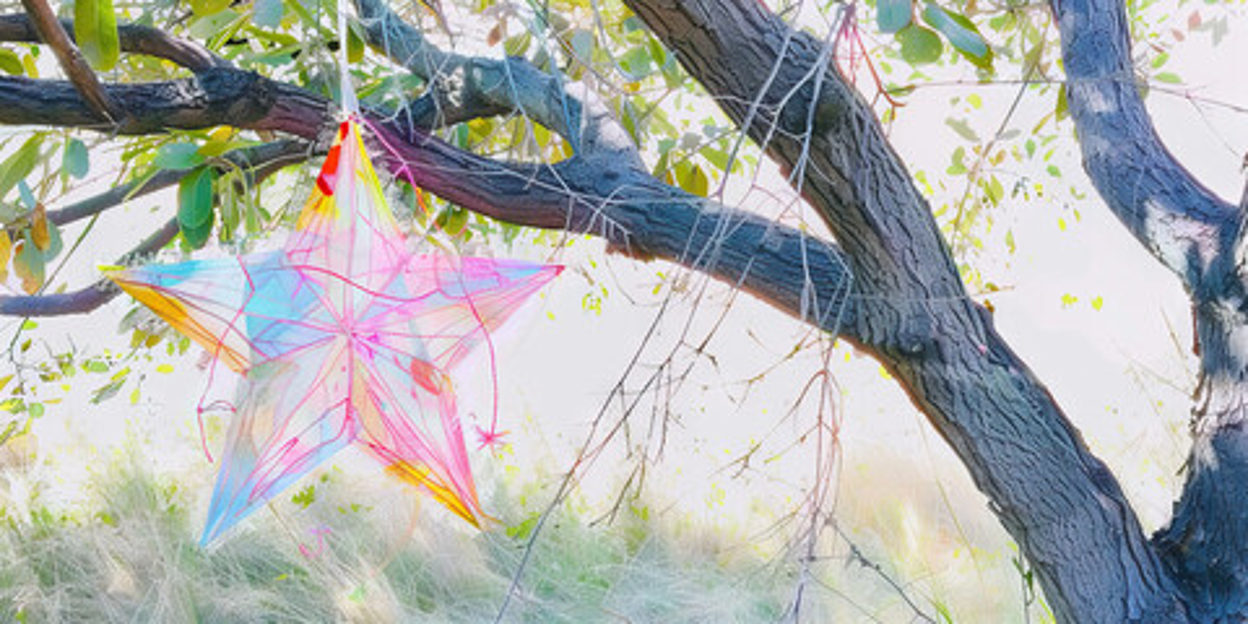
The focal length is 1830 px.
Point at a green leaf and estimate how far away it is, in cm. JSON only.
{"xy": [196, 206], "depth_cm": 205.9}
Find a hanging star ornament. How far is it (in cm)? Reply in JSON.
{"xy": [341, 344], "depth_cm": 163.4}
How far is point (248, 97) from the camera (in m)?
2.006
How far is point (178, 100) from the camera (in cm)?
196.9
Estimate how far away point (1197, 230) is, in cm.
202.1
